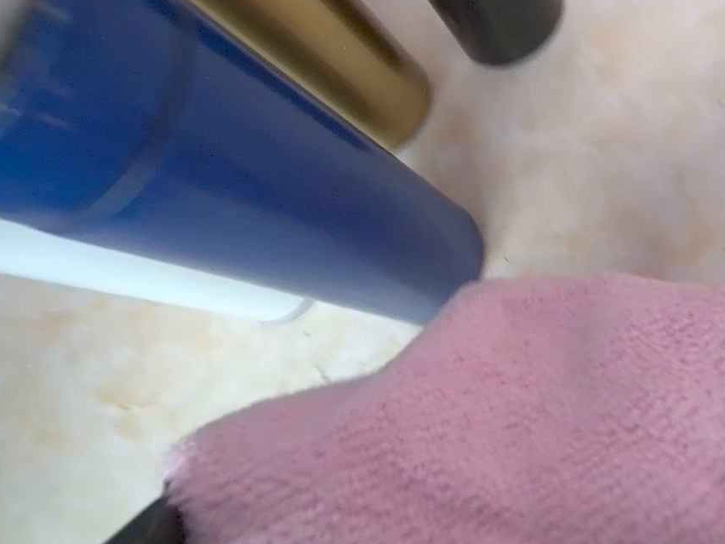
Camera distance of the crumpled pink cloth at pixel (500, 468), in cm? 8.6 centimeters
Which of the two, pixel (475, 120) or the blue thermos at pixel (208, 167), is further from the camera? pixel (475, 120)
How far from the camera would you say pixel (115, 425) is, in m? 0.407 meters
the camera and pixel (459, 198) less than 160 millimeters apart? no
